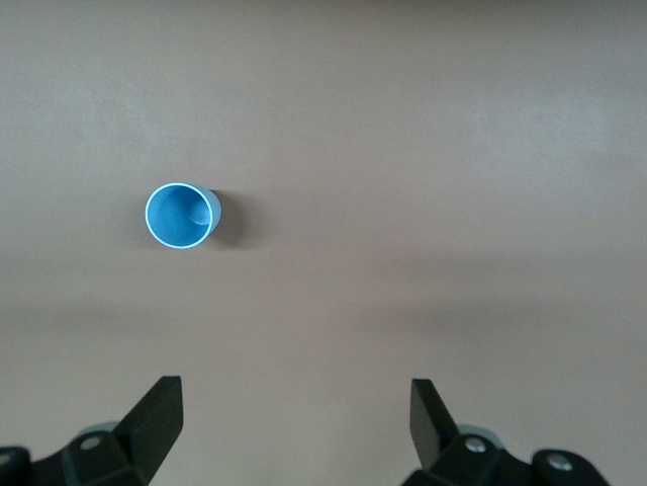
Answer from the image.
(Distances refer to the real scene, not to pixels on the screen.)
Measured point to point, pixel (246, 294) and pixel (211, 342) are 3.7 inches apart.
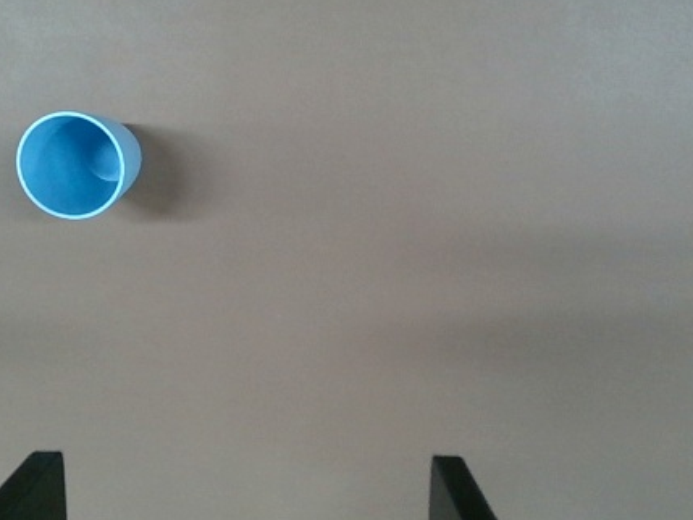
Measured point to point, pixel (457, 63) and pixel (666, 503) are 18.7 inches apart.
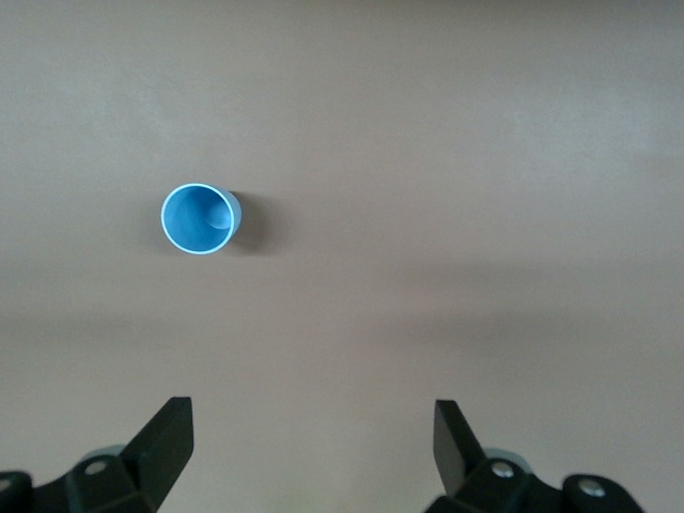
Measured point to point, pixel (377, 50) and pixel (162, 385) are 21.4 inches apart.
